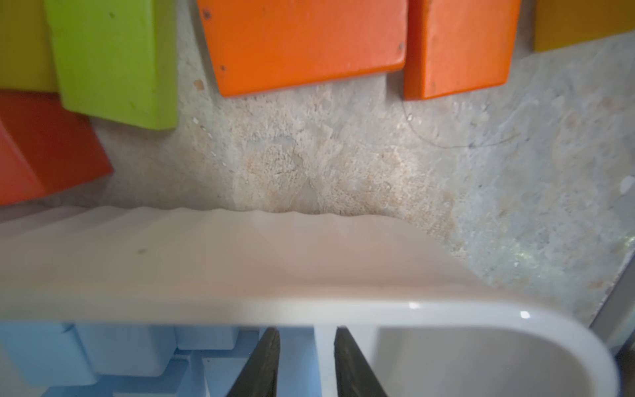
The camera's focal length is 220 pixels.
1. Forward distance along the tool axis, fingertips to the orange block located at (308,45)?
2.1 centimeters
2. How far is the green block located at (116,62) laterally from where the fingertips are?
Left: 6.0 centimeters
3. The orange block located at (308,45): lateral and vertical shift needed to align the TCP?
Left: 0.0 centimeters, then up: 10.0 centimeters
4. How far ahead of the fingertips, along the approach axis, is the green block located at (116,62)?
1.9 centimeters
